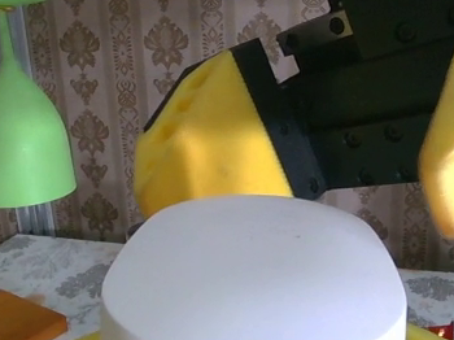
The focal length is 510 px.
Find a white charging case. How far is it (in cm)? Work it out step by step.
Position in the image: (256, 310)
Edge pixels: (101, 334), (405, 334)
Apparent size = 405 - 101 = 304 px
Real size ≈ 3.4 cm
Distance from the camera = focal length * real size / apparent size = 510 * 3.4 / 304 = 5.7 cm
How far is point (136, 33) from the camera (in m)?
0.729
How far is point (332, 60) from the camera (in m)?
0.178
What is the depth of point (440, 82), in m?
0.149
